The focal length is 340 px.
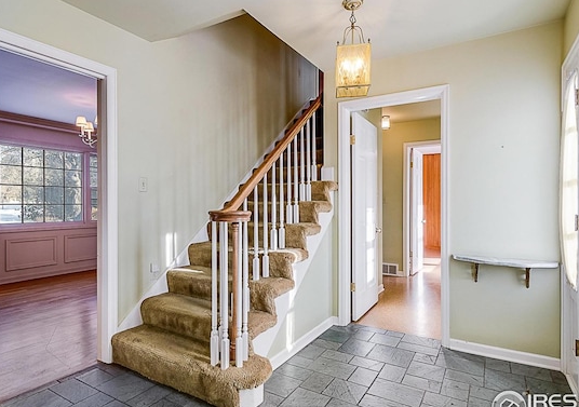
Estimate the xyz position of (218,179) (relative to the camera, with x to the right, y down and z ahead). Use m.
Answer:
(-0.74, -0.24, 3.57)

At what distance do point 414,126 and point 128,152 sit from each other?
14.8ft

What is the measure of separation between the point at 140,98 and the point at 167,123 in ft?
1.00

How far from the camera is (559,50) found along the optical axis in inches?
98.6

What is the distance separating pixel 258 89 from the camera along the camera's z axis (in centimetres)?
418

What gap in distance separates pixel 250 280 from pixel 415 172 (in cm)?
432

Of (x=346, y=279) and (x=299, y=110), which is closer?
(x=346, y=279)

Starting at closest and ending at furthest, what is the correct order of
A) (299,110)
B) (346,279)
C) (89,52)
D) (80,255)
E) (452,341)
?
(89,52)
(452,341)
(346,279)
(299,110)
(80,255)

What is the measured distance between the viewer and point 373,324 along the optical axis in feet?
11.1

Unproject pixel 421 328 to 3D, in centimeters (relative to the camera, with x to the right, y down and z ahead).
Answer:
(126, 120, 328)

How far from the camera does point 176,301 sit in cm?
262

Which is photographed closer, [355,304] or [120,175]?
[120,175]

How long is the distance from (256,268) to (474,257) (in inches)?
66.8

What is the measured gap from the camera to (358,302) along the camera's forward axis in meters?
3.48

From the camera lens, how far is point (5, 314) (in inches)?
141

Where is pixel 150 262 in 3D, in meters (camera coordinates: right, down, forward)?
(-1.17, 0.50, 2.82)

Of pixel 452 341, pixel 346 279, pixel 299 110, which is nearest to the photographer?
pixel 452 341

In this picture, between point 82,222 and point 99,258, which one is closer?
point 99,258

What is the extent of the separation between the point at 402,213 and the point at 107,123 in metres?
4.59

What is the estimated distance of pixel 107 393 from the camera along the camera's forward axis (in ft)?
6.77

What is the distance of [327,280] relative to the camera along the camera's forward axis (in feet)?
11.0

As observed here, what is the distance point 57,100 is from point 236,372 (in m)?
4.51

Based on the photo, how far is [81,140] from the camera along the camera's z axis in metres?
6.20
